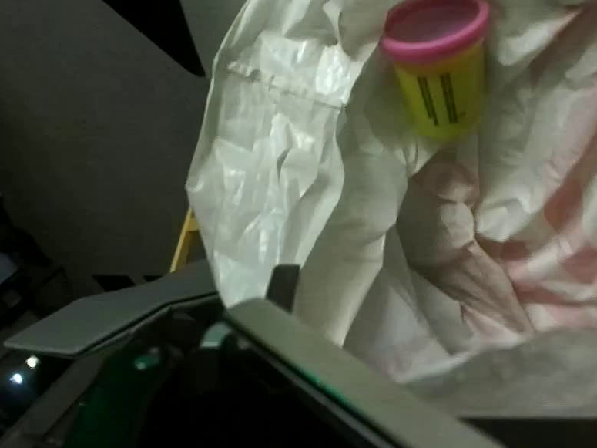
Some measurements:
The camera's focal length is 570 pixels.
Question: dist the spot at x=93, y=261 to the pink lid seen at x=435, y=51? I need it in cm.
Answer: 394.2 centimetres

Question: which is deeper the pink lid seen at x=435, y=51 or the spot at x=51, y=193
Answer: the spot at x=51, y=193

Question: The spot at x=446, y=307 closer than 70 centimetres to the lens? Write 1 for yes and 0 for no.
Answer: 1

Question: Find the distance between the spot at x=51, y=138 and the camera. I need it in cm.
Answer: 311.5 centimetres

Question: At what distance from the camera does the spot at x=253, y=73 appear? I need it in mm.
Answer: 259 millimetres

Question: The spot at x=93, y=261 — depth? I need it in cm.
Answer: 390.2 centimetres

